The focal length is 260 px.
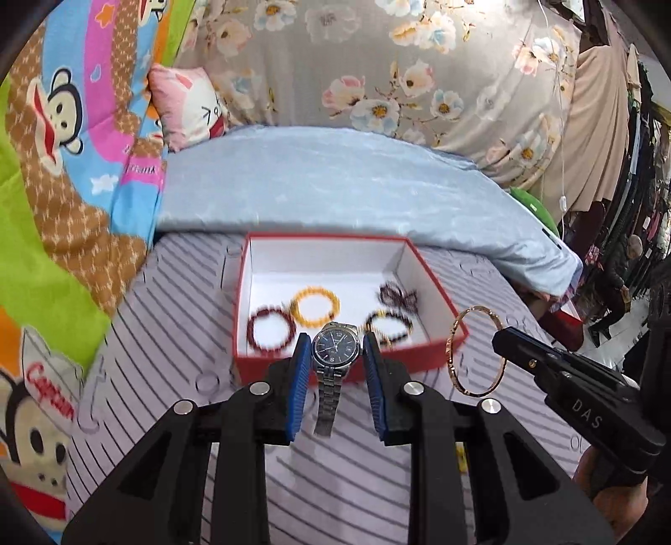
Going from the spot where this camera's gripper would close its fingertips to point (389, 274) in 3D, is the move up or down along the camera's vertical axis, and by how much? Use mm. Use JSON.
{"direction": "up", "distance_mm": 31}

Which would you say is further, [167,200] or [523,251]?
[523,251]

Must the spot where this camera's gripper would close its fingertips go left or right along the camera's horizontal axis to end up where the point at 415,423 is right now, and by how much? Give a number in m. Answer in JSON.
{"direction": "right", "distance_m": 0.024}

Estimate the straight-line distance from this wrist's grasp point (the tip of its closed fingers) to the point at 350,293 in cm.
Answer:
22.4

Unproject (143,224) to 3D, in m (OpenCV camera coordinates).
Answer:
(-0.330, -0.081, 0.348)

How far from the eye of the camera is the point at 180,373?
0.22 meters

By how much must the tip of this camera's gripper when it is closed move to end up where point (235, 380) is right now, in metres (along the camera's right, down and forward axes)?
(-0.099, 0.073, 0.098)

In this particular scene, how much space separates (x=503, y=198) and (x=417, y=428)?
1.15 meters

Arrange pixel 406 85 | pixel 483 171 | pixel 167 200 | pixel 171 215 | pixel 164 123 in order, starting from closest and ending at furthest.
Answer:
pixel 171 215 → pixel 167 200 → pixel 164 123 → pixel 406 85 → pixel 483 171

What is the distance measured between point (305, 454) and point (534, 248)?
700mm

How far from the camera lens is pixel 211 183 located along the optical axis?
0.49m

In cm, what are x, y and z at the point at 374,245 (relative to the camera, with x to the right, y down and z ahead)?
(5.6, -3.9, 36.5)

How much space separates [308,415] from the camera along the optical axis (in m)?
0.21

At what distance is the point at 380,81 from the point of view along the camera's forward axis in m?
0.86

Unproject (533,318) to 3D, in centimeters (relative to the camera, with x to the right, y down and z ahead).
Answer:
(36.0, 8.5, 36.4)

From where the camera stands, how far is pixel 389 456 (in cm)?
19.1

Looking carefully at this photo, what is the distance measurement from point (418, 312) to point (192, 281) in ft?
1.03

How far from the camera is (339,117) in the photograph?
39.46 inches

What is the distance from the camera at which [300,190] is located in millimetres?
517

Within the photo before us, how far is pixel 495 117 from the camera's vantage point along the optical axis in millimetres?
893

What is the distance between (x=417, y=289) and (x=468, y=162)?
1094 millimetres

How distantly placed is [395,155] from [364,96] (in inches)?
12.43

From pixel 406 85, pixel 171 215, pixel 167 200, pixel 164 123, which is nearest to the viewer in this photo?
pixel 171 215

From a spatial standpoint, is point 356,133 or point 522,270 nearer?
point 522,270

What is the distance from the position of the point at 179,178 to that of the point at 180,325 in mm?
416

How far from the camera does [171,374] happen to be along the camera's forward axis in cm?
21.2

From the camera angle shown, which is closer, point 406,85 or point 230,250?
point 230,250
